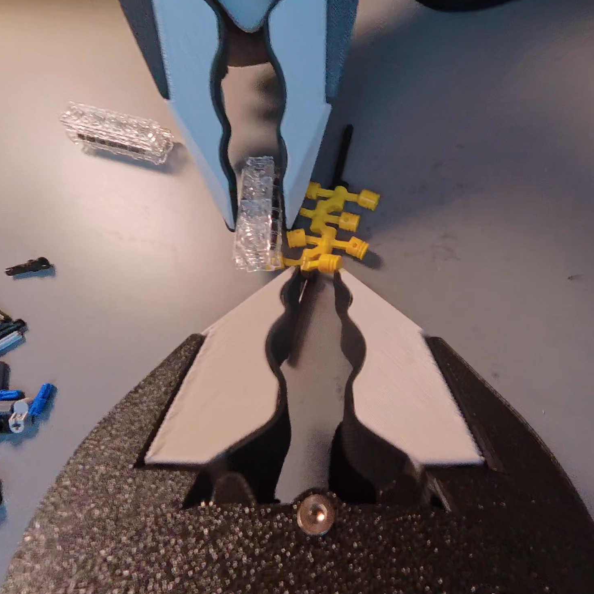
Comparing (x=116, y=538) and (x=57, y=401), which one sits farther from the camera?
(x=57, y=401)

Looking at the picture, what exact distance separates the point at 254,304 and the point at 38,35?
0.33 m

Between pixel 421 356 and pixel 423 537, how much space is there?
0.05 meters

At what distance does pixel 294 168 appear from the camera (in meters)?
0.17

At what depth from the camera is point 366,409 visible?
72 mm

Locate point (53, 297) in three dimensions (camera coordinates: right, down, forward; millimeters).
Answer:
(-139, 1, 202)

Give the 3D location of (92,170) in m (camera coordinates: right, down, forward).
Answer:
(-0.133, -0.083, 0.231)

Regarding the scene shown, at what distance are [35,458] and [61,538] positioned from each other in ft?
0.51

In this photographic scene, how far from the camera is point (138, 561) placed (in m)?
0.05

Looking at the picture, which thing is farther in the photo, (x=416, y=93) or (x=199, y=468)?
(x=416, y=93)

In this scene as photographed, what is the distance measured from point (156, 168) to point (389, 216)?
0.15 m

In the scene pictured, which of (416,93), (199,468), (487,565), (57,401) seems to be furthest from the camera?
(416,93)

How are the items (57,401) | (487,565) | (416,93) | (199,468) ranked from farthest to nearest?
1. (416,93)
2. (57,401)
3. (199,468)
4. (487,565)

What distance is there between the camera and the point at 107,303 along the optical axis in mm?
195

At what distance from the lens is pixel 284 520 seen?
0.05 meters

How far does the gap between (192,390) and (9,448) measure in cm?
16.1

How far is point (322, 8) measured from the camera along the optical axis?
139 mm

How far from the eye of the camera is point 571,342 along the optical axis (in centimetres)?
14.8

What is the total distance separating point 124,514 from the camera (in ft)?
0.19

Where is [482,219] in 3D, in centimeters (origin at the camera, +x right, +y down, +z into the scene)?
(10.6, -4.4, 17.7)

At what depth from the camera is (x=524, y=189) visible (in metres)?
0.18

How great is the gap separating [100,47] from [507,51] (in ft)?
0.98
